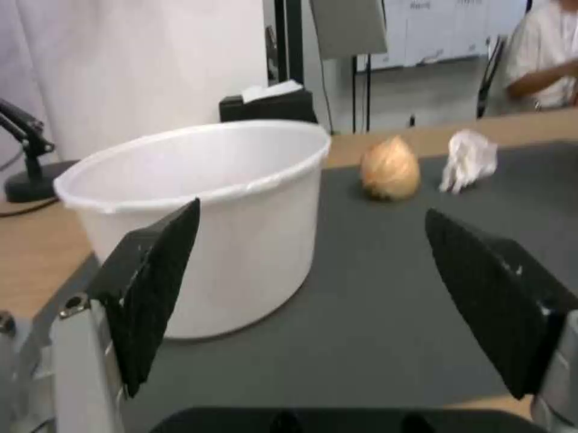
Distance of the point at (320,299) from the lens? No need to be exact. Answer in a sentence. It's 25 cm away.
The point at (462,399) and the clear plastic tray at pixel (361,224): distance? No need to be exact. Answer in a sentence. I can't find the clear plastic tray in this picture.
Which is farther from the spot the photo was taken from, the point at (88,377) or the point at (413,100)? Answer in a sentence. I'd go with the point at (413,100).
